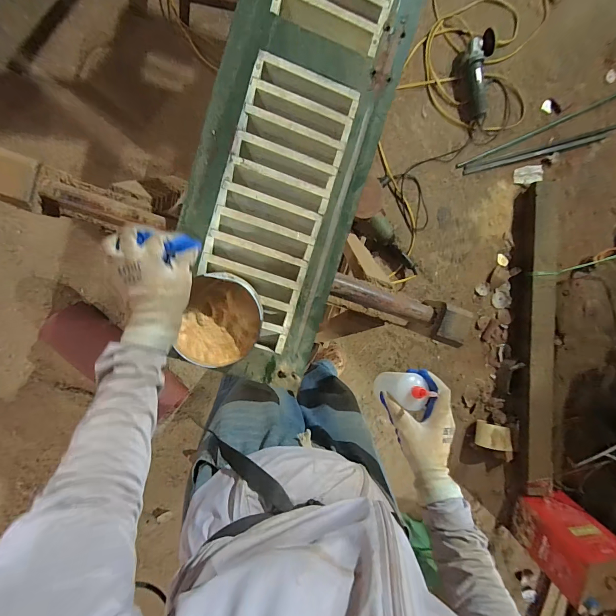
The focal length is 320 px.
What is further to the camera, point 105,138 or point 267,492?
point 105,138

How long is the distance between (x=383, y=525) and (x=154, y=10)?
167.8 cm

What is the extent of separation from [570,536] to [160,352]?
1909mm

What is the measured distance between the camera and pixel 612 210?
1419 millimetres

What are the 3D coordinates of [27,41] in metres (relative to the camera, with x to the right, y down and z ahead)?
(-1.030, -0.976, 1.157)

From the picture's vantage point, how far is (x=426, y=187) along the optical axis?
131.7cm

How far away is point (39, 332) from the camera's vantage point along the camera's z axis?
3.906 feet

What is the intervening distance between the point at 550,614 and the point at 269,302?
241.0cm

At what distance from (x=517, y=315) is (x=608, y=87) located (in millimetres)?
1067

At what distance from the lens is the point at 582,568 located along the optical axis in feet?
4.251

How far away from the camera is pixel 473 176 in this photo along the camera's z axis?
135.1 centimetres

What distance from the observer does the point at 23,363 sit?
1.216 meters

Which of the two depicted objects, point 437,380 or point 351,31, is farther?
point 351,31

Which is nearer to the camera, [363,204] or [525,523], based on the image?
[363,204]

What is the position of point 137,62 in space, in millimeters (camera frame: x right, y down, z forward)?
(-631, -910, 1172)

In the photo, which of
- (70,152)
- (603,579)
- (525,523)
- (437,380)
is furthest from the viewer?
(525,523)

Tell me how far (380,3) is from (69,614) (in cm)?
80.2

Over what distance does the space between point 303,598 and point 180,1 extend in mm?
1623

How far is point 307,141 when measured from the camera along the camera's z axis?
0.534 metres

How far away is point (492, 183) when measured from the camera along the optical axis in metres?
1.377

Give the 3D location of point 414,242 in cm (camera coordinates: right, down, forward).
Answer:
(45.2, -27.7, 133.7)

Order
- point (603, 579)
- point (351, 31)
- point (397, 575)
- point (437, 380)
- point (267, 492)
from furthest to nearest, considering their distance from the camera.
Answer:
point (603, 579), point (351, 31), point (437, 380), point (267, 492), point (397, 575)

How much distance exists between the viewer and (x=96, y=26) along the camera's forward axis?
1176mm
